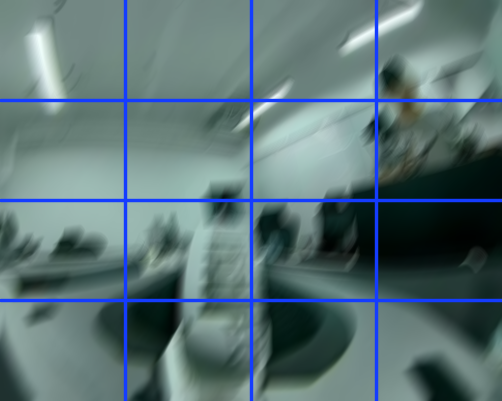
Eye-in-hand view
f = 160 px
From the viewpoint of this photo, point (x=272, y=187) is 3.40 m away.
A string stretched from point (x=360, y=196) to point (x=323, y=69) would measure 2.95 m.
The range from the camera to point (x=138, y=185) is 2.36 m.
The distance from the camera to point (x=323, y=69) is 2.15 m.
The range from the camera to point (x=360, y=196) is 0.46 m.
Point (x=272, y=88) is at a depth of 2.90 m.
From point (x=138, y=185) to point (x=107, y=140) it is 1.06 m.
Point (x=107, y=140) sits 2.01 m from the camera.
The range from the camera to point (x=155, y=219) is 2.49 m.
